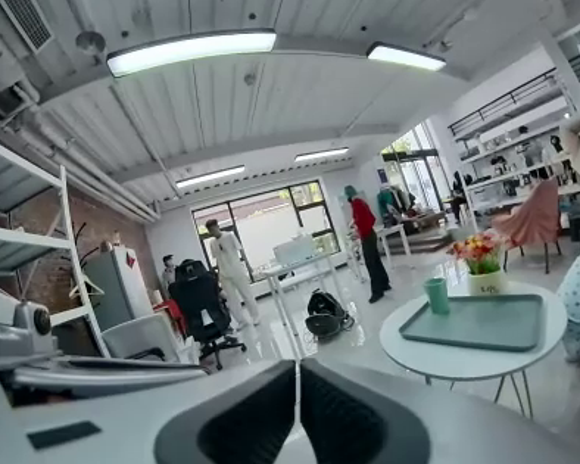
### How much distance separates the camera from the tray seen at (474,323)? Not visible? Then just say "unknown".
~41 centimetres

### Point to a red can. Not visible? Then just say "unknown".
unknown

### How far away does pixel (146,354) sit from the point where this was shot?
~113 centimetres

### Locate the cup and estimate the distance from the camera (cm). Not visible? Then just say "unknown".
(437,296), 53 centimetres

